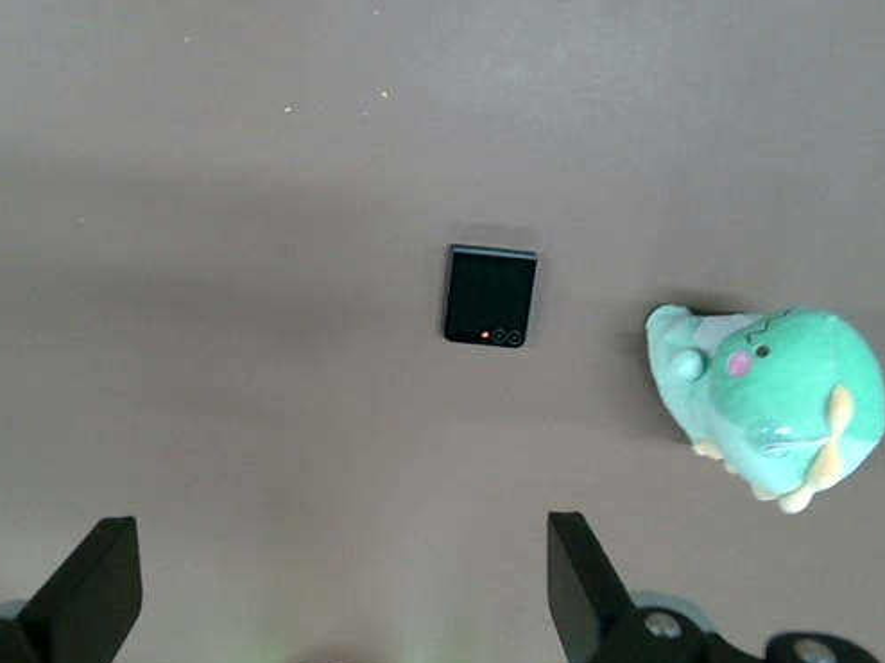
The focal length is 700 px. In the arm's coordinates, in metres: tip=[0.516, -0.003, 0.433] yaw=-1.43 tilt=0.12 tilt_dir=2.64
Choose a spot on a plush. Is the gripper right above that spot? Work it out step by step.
Plush: pixel (776, 396)
Where the gripper would land: (409, 235)
Error right in the image ~ 0.235 m
Error up in the image ~ -0.077 m
Image right, in the arm's axes = (cos(yaw), sin(yaw)) = (cos(-1.43), sin(-1.43)) = (0.140, -0.990)
Image up, in the arm's axes = (-sin(yaw), cos(yaw)) = (0.990, 0.140)
Move = error right * image right + error up * image up = 0.235 * (0.140, -0.990) + (-0.077) * (0.990, 0.140) = (-0.043, -0.243) m
Goal = tip + move = (0.516, -0.003) + (-0.043, -0.243) = (0.473, -0.246) m
Length of the move = sqrt((-0.043)**2 + (-0.243)**2) = 0.247 m
Lined up (within 0.02 m)? 0.247 >= 0.02, so no
